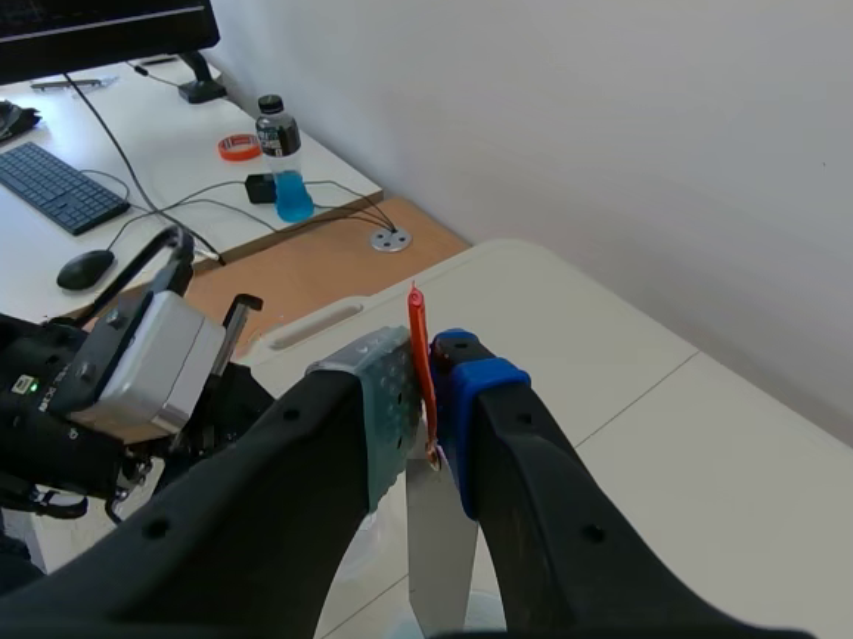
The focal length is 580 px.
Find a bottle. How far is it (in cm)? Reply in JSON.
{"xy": [276, 127], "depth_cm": 95.6}
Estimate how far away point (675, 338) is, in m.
0.581
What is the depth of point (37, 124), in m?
1.347
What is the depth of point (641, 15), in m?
0.603
